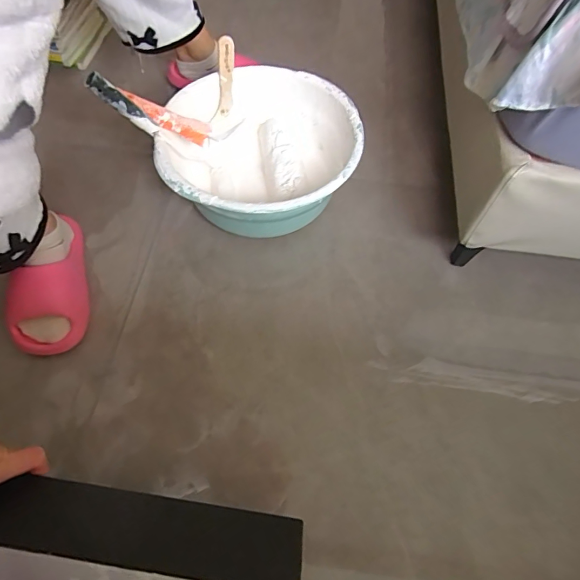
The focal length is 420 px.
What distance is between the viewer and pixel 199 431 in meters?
0.605

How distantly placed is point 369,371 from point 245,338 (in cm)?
19.9

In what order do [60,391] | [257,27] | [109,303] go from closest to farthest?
[60,391], [109,303], [257,27]

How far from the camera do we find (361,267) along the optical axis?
73.0 cm

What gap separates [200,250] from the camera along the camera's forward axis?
74.1 cm

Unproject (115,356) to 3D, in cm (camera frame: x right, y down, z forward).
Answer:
(-27.3, 10.4, 65.0)

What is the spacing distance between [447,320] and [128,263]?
566 millimetres

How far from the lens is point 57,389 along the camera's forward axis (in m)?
0.613

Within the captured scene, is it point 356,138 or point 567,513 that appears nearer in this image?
point 567,513

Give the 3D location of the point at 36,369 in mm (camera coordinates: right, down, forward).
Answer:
(-376, 118, 617)

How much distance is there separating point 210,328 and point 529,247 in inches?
19.21

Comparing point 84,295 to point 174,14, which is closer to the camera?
point 84,295

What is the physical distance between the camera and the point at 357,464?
559mm

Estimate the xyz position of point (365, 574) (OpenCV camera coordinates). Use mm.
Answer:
(91, 342, 499)

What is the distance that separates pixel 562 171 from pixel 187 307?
0.559m

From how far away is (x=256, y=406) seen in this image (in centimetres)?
60.8

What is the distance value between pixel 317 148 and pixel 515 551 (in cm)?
72.9

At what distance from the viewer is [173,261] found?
28.94 inches

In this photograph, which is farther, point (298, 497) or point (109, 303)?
point (109, 303)

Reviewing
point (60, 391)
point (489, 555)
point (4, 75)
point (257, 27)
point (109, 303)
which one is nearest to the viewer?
point (4, 75)

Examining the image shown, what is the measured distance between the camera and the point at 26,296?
0.623m

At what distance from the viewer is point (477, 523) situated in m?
0.533

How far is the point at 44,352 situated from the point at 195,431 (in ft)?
0.845
